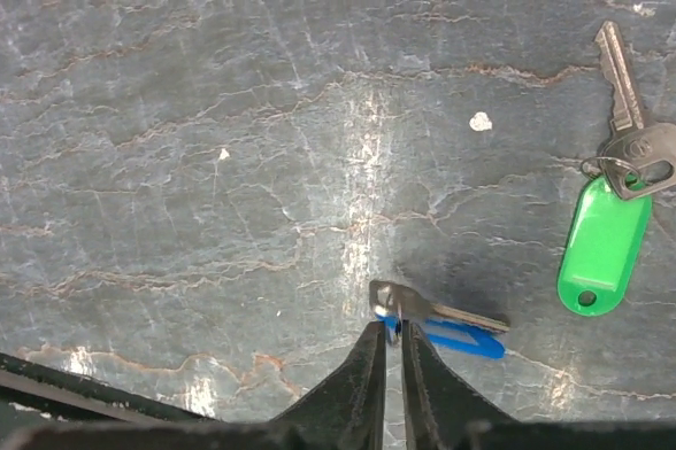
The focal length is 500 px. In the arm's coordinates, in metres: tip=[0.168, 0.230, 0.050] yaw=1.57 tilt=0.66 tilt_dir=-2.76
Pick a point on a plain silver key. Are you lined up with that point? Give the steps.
Plain silver key: at (397, 301)
Spot straight below the gripper: (423, 296)
Error right in the picture ≈ -0.009 m
Error up in the picture ≈ -0.002 m
Picture right, in the arm's axes = (cos(yaw), sin(yaw)) = (cos(1.57), sin(1.57)) = (0.001, 1.000)
Picture up, in the arm's axes = (-sin(yaw), cos(yaw)) = (-1.000, 0.001)
Move = error right · picture right + error up · picture up = -0.009 · (0.001, 1.000) + (-0.002) · (-1.000, 0.001) = (0.002, -0.009) m
Target = tip + move = (0.168, 0.230) + (0.002, -0.009) = (0.170, 0.221) m
Length of the move = √(0.002² + (-0.009)²) = 0.009 m
Lined up (within 0.02 m)? 0.009 < 0.02, so yes
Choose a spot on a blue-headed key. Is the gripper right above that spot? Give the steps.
Blue-headed key: at (458, 330)
Spot straight below the gripper: (423, 296)
Error right in the picture ≈ 0.014 m
Error up in the picture ≈ -0.012 m
Picture right, in the arm's axes = (cos(yaw), sin(yaw)) = (cos(1.57), sin(1.57)) = (0.001, 1.000)
Picture up, in the arm's axes = (-sin(yaw), cos(yaw)) = (-1.000, 0.001)
Move = error right · picture right + error up · picture up = 0.014 · (0.001, 1.000) + (-0.012) · (-1.000, 0.001) = (0.012, 0.014) m
Target = tip + move = (0.168, 0.230) + (0.012, 0.014) = (0.180, 0.244) m
Length of the move = √(0.012² + 0.014²) = 0.018 m
Lined up (within 0.02 m)? 0.018 < 0.02, so yes
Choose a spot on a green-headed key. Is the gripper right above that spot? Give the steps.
Green-headed key: at (611, 220)
Spot straight below the gripper: (423, 296)
Error right in the picture ≈ 0.062 m
Error up in the picture ≈ 0.031 m
Picture right, in the arm's axes = (cos(yaw), sin(yaw)) = (cos(1.57), sin(1.57)) = (0.001, 1.000)
Picture up, in the arm's axes = (-sin(yaw), cos(yaw)) = (-1.000, 0.001)
Move = error right · picture right + error up · picture up = 0.062 · (0.001, 1.000) + 0.031 · (-1.000, 0.001) = (-0.031, 0.062) m
Target = tip + move = (0.168, 0.230) + (-0.031, 0.062) = (0.137, 0.292) m
Length of the move = √((-0.031)² + 0.062²) = 0.069 m
Lined up (within 0.02 m)? 0.069 ≥ 0.02, so no
